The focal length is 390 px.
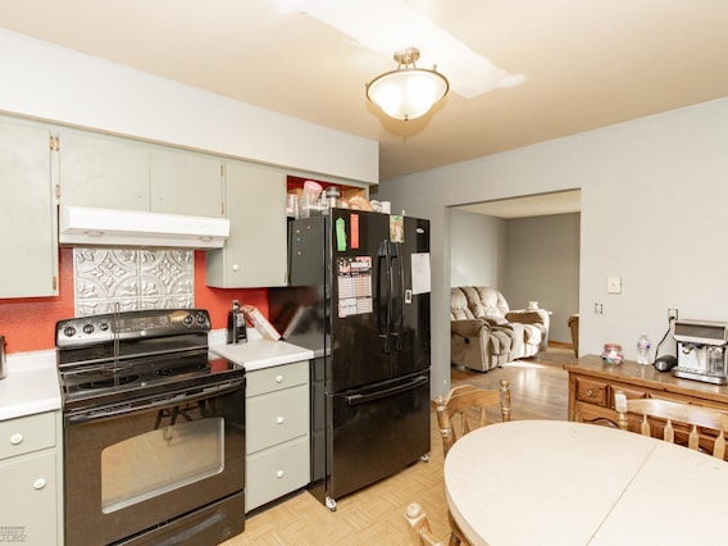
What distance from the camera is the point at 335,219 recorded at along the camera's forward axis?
231 cm

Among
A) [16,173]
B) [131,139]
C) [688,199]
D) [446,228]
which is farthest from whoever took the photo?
[446,228]

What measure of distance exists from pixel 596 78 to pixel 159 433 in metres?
2.89

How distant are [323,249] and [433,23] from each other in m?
1.27

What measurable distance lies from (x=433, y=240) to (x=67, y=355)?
308 cm

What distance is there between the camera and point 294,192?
294cm

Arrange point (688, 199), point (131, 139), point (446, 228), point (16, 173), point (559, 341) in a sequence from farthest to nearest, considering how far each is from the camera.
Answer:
point (559, 341) > point (446, 228) > point (688, 199) > point (131, 139) > point (16, 173)

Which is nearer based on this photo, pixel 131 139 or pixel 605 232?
pixel 131 139

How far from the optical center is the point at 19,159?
1.77 m

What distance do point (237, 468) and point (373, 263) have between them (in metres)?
1.40

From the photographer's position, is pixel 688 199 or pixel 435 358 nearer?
pixel 688 199

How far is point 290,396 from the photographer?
7.79ft

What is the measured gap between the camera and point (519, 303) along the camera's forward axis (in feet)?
25.9

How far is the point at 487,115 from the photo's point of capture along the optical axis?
2.60 metres

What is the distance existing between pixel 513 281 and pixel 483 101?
6.16 meters

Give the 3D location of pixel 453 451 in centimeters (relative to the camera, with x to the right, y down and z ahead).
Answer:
(33, 66, 145)

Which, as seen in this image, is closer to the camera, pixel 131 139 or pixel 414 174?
pixel 131 139

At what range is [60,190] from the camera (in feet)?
6.16

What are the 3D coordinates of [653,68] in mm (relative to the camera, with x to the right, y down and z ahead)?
(1483, -1051, 2012)

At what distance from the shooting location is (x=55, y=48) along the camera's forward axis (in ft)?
6.03

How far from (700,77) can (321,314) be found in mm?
2458

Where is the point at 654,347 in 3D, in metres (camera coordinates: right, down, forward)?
(1.96, 0.51, 2.65)

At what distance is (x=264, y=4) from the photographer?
1.53 meters
